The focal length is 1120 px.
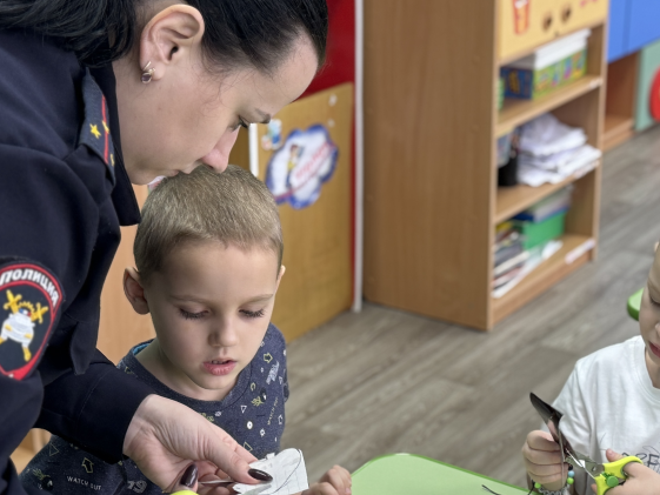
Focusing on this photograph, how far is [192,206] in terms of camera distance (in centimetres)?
138

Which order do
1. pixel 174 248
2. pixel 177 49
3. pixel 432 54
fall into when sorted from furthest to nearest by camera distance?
pixel 432 54 > pixel 174 248 > pixel 177 49

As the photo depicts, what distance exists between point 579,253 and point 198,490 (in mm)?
2707

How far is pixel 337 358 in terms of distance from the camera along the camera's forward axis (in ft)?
10.3

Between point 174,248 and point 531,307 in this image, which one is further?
point 531,307

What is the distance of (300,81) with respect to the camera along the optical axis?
101cm

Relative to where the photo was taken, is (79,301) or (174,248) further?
(174,248)

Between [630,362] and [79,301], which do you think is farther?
[630,362]

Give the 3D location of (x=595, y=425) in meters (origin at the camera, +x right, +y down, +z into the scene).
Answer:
(0.36, 0.24, 1.54)

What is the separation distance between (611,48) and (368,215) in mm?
1572

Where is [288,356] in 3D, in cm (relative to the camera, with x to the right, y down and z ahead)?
(-11, 30, 309)

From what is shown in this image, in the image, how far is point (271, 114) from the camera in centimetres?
102

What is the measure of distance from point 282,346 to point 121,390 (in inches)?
14.9

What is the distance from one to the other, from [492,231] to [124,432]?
212 cm

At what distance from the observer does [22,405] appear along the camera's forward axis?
2.56 ft

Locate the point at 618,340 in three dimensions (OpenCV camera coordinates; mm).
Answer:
(808, 260, 3157)

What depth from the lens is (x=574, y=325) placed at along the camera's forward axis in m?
3.31

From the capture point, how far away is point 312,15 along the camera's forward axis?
98 cm

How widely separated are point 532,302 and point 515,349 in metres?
0.35

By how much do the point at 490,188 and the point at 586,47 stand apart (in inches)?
30.2

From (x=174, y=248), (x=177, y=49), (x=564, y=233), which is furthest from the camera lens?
(x=564, y=233)

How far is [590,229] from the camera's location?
3.75 meters
